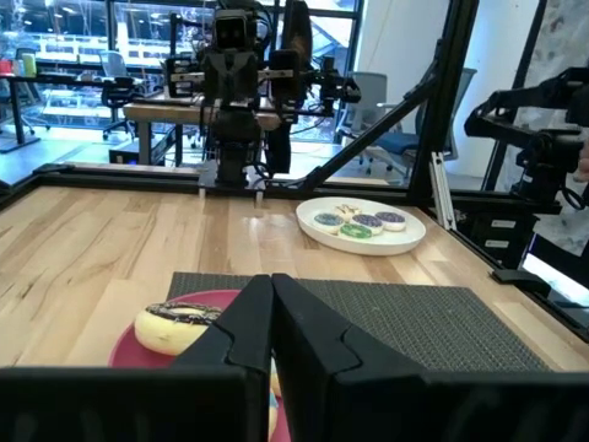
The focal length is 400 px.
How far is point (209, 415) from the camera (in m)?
0.035
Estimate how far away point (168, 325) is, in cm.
29.2
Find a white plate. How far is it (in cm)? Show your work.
Location: (390, 243)
Edge pixels: (297, 216), (422, 237)
Size in pixels = sqrt((422 - 297)^2 + (237 - 216)^2) = 127 px
Actual size: about 18.6 cm
Distance from the camera = focal length * actual size / size in pixels = 400 * 18.6 / 127 = 58.6 cm
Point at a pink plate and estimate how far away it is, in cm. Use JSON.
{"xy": [131, 355], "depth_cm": 31.1}
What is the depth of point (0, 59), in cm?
366.5
